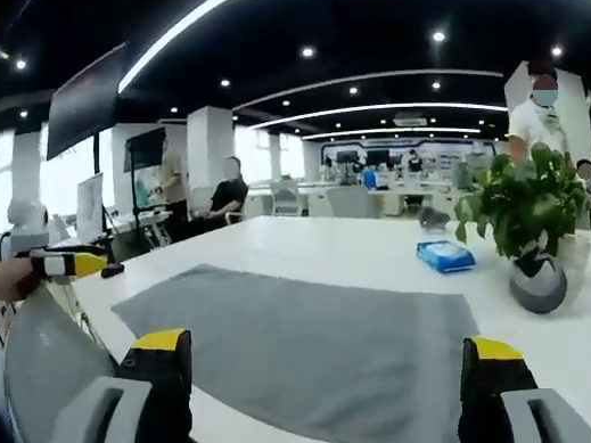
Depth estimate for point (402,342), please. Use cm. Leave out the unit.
29.1
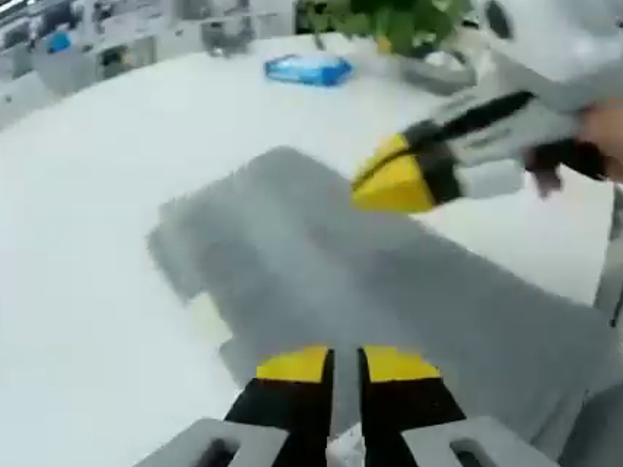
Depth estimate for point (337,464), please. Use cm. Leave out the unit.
13.2
